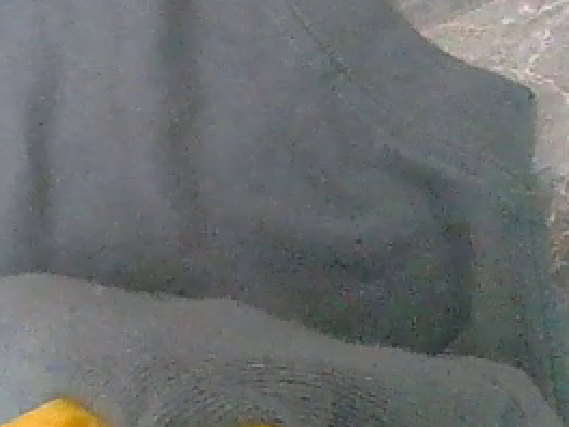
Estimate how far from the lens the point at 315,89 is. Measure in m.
0.277 meters

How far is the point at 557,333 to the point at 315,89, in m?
0.100 meters

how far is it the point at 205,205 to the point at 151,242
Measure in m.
0.024 meters

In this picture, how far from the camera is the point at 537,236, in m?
0.260 meters

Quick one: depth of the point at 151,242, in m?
0.294 meters

